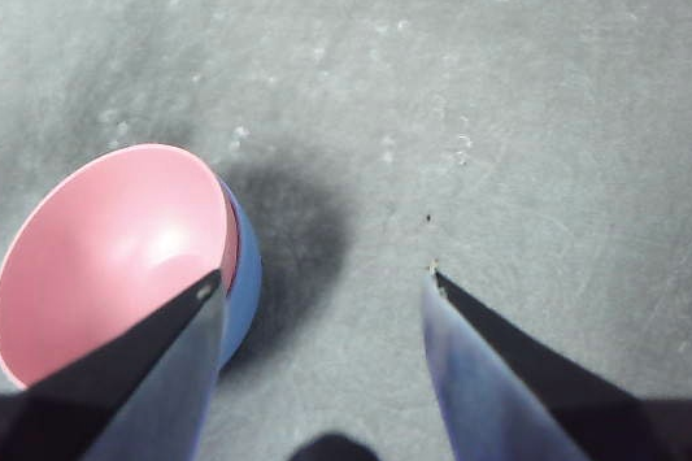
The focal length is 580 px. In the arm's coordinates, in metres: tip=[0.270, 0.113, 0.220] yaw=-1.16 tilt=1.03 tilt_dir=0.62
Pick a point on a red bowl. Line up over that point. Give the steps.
Red bowl: at (108, 256)
Spot straight below the gripper: (459, 455)
Offset right in the image ≈ -0.210 m
Offset up in the image ≈ 0.125 m
Image right, in the arm's axes = (cos(yaw), sin(yaw)) = (cos(-1.16), sin(-1.16)) = (0.399, -0.917)
Image up, in the arm's axes = (-sin(yaw), cos(yaw)) = (0.917, 0.399)
Move = offset right × image right + offset up × image up = -0.210 × (0.399, -0.917) + 0.125 × (0.917, 0.399) = (0.031, 0.242) m
Goal = tip + move = (0.270, 0.113) + (0.031, 0.242) = (0.301, 0.355) m
Length of the move = √(0.031² + 0.242²) = 0.244 m
Already lined up (within 0.02 m)? 0.244 ≥ 0.02, so no
